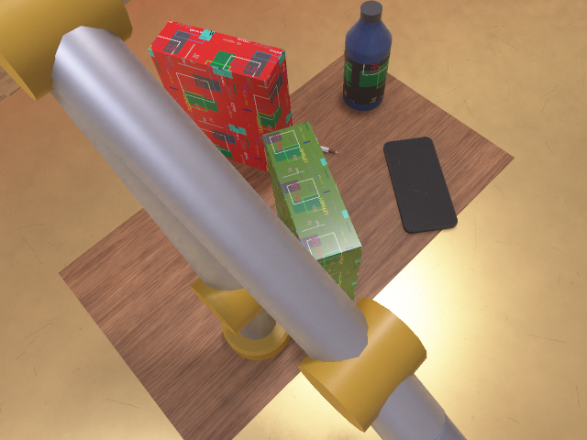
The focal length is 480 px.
How far is the box @ (313,203) from me, looking through this camera? (Unit: centimeters) Just the number.
Answer: 49.0
What depth does the camera see the phone @ (419,185) at? (Unit: centimeters) Just the number.
Answer: 70.4
Camera distance of the bottle @ (366,59)? (Unit: centimeters) Just the number.
Answer: 68.7
For this image, determine the depth of the point at (305,260). (Unit: centimeters) Just the number.
Answer: 33.2
I want to know how far the point at (335,152) is from the camera. (Unit: centimeters) Just the number.
Answer: 74.6
Tell me the distance between the camera and the point at (432,182). (Unit: centimeters) Just the number.
Answer: 70.5
